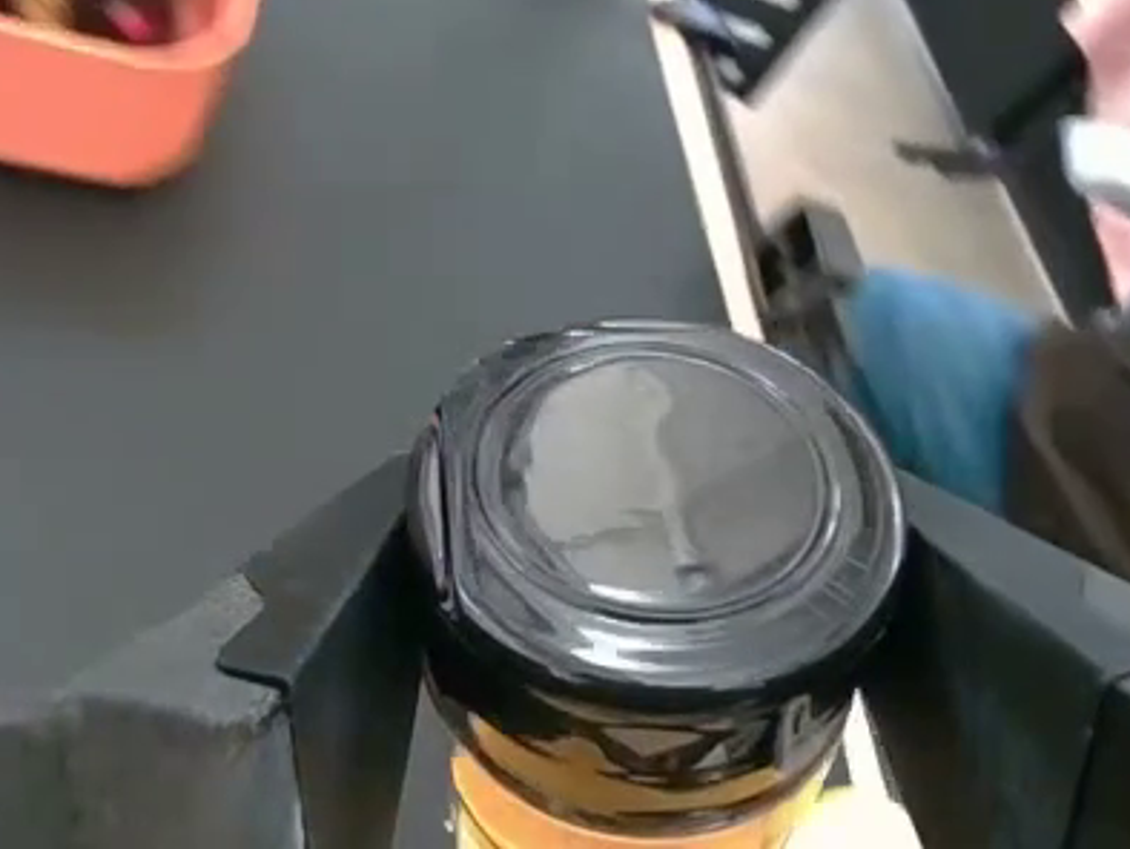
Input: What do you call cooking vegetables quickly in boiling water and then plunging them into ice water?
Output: Blanching
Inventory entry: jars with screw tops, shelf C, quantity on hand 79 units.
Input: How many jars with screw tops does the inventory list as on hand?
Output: The inventory lists 79 units on hand.
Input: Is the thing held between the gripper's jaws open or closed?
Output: Closed
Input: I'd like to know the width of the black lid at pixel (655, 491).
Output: Around 1.6 inches, I'd say.
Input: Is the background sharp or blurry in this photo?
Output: The background looks rather blurry.
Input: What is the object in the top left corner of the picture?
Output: An orange container
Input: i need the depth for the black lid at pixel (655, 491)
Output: Somewhere near 3.3 inches.
